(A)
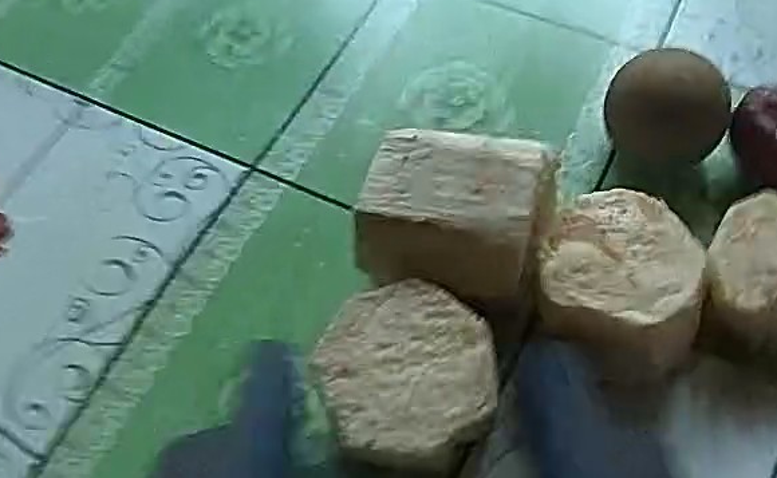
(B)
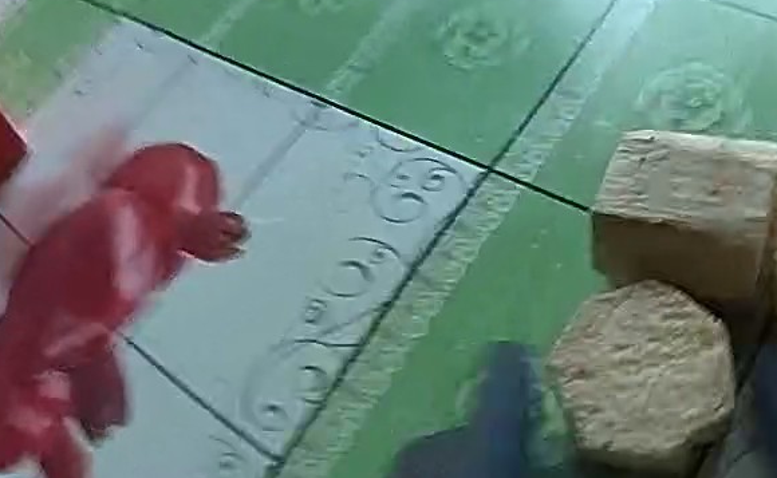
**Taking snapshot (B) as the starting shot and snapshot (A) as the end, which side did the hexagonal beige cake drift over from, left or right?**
right

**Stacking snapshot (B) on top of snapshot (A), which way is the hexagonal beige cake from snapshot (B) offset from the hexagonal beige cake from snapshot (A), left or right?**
right

